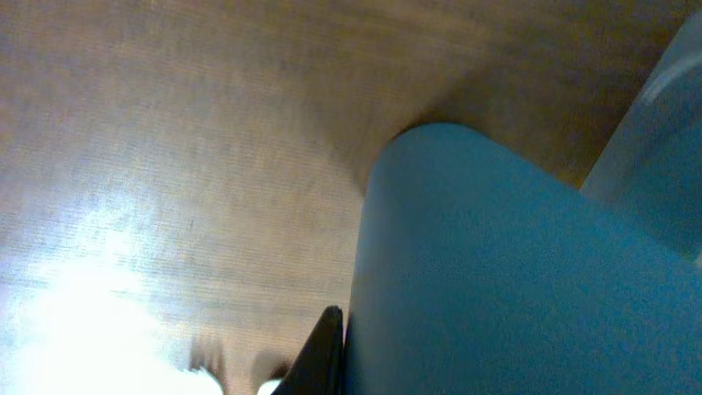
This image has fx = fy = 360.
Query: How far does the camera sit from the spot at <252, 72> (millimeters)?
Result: 161
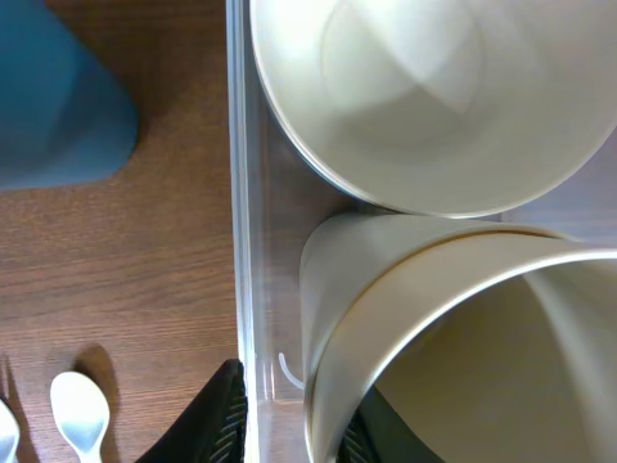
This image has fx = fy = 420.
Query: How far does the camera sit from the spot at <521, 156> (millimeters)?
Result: 209
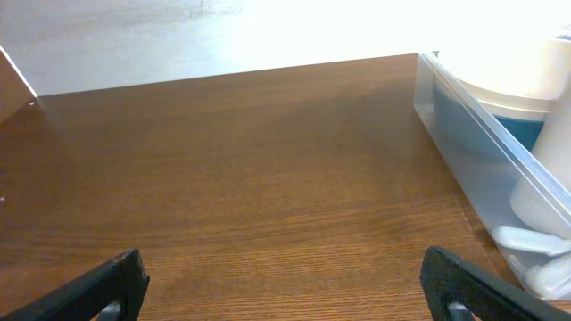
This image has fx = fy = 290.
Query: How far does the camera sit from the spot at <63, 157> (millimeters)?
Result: 433
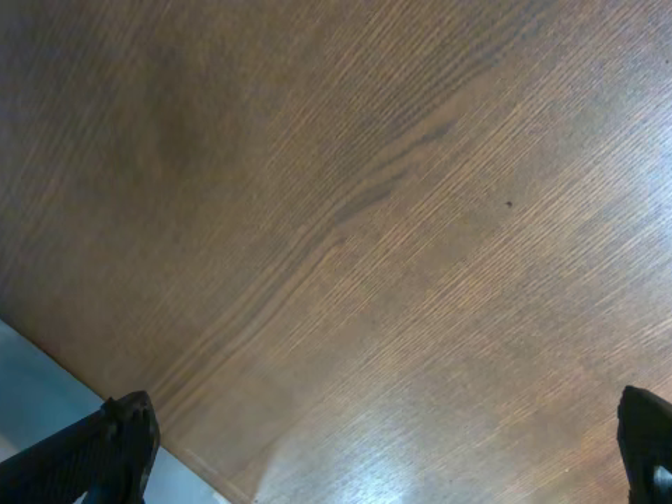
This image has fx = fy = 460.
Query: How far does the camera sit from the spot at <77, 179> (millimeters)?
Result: 335
